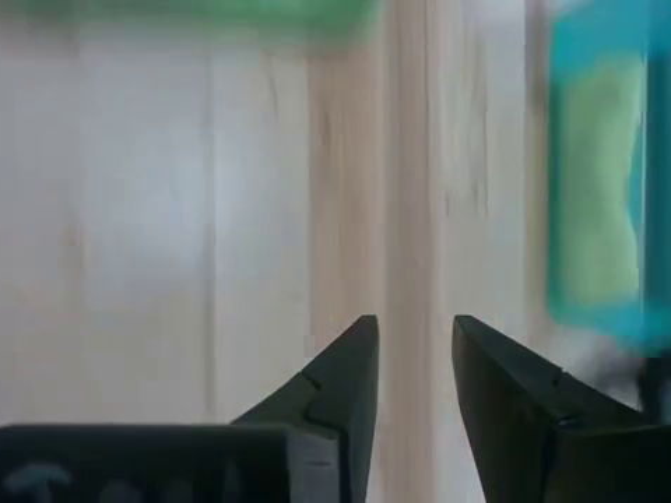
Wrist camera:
(1) Taking 40cm as the threshold, is the point at (269, 365) beyond it from the camera?
Solution: No.
(2) how far the point at (37, 322) from the point at (111, 25)
Report lengths in cm.
Solution: 10.5cm.
(3) Now determine: the point at (373, 193) or the point at (158, 296), which is farther from the camera?
Solution: The point at (373, 193).
(4) How far does the camera sit from the point at (111, 25)? Report lengths in cm.
Solution: 16.6cm.
(5) Quick one: how much further out is the point at (366, 113) than the point at (37, 322)? Report lengths in cm.
Solution: 7.7cm.
